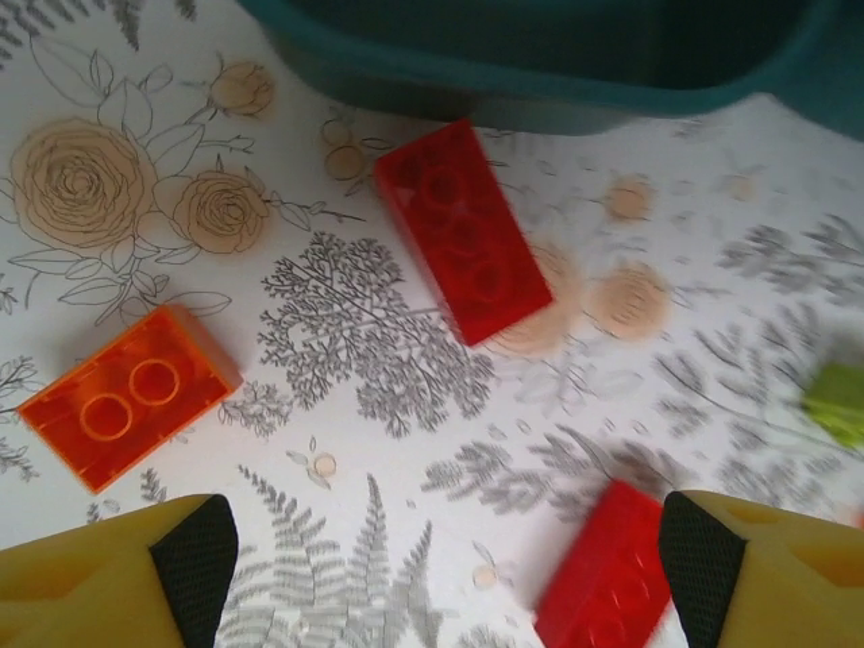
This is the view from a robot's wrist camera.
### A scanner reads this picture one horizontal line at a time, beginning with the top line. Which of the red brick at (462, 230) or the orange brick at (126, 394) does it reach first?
the red brick

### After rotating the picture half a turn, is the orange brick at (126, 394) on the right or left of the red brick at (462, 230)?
right

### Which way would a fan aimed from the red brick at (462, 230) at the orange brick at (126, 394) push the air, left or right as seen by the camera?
left

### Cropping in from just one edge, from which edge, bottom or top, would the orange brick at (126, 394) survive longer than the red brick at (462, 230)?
top

